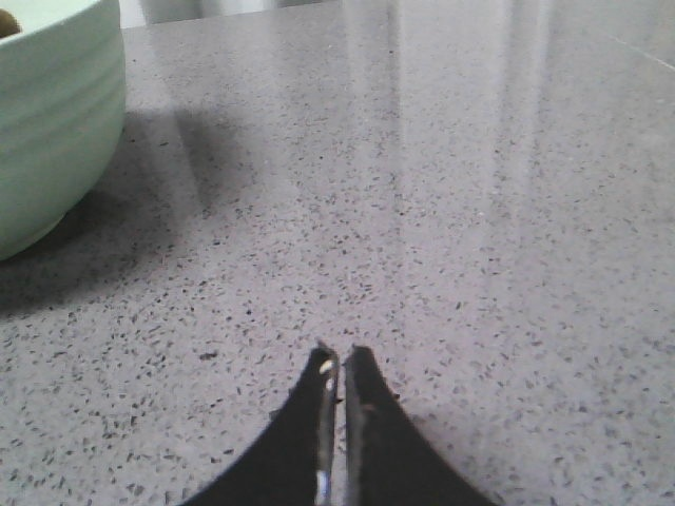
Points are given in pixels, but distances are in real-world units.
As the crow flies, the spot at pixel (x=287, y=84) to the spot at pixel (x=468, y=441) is 11.8in.
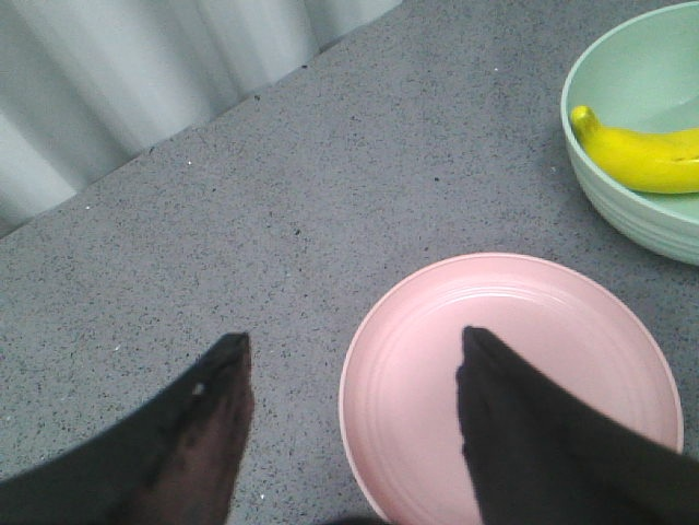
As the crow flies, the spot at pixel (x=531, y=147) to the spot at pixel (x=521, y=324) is 6.6in.
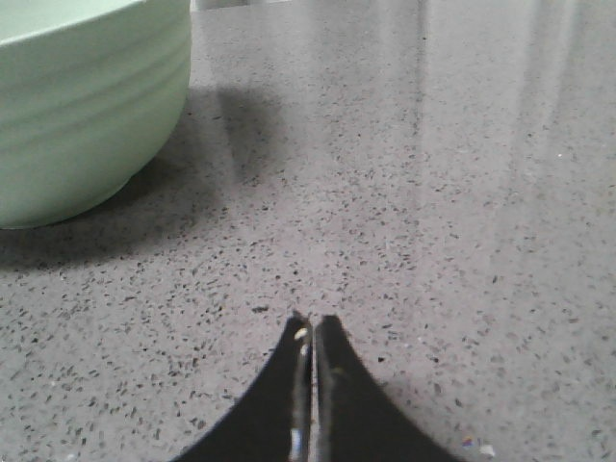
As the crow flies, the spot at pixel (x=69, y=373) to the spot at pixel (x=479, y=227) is 6.7in.
